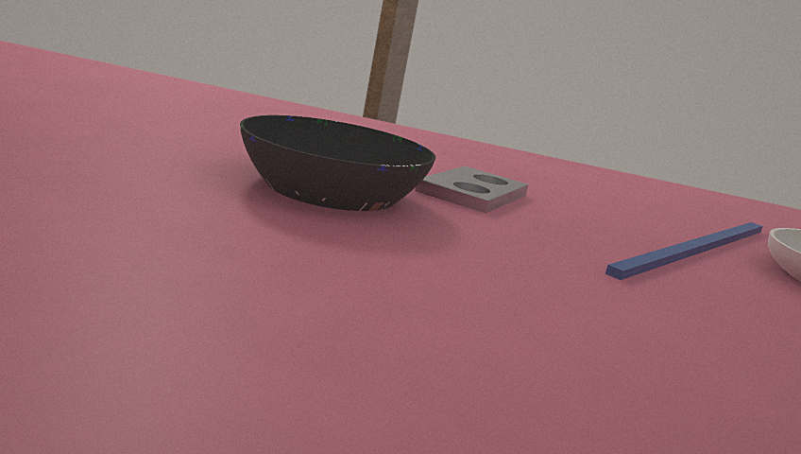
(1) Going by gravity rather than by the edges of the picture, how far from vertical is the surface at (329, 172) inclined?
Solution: ~23°.
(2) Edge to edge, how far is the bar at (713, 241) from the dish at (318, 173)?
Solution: ~4 in.
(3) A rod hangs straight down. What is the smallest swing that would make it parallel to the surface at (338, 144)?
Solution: ~30°.
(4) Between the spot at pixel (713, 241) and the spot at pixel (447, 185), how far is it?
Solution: ~7 in.
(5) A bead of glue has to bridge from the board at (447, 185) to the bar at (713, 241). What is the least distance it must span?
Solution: ~4 in.
